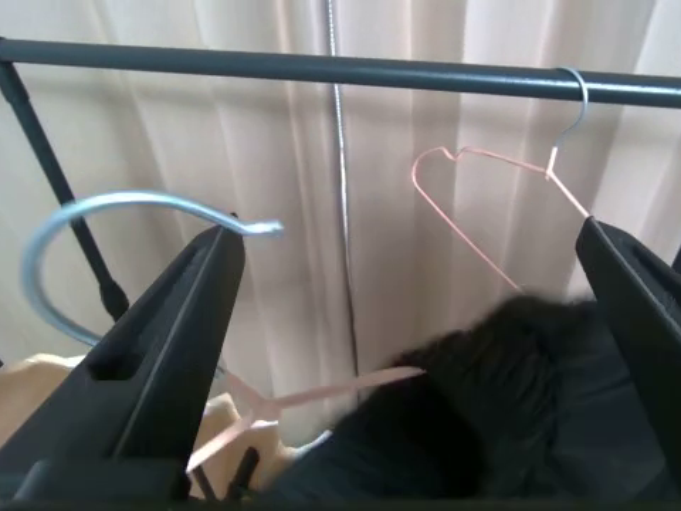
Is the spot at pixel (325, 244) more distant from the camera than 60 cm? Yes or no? yes
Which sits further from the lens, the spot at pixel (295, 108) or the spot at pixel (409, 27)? the spot at pixel (295, 108)
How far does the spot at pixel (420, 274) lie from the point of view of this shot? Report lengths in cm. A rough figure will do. about 82 cm
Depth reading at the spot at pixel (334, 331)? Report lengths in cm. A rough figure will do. about 100 cm
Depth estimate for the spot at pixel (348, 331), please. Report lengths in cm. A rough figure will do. about 99 cm
